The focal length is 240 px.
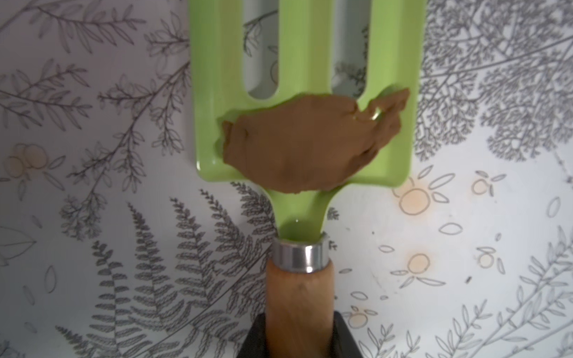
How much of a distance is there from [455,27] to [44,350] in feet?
0.690

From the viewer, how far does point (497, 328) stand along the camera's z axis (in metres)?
0.094

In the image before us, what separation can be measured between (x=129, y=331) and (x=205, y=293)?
0.132 ft

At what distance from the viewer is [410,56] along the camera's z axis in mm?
73

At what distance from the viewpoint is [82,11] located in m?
0.088

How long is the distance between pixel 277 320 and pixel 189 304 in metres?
0.051

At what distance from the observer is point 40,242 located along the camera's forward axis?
0.103 m

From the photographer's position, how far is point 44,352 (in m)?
0.111

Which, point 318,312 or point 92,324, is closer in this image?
point 318,312

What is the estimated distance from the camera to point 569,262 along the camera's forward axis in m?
0.089

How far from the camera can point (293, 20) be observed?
7.4 cm

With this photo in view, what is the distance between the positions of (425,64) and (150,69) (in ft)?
0.321

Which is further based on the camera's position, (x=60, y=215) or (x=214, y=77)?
(x=60, y=215)

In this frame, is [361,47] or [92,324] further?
[92,324]

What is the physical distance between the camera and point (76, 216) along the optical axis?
0.328 feet

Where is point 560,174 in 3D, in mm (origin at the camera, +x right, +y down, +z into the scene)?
(102, -2, 84)

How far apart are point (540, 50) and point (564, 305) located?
9.5 centimetres

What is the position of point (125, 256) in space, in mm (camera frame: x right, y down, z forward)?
(-67, 31, 101)

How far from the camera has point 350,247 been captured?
94 mm

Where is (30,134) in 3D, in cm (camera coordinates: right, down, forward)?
(-9.9, -1.6, 9.6)

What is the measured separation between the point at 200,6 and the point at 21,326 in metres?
0.150
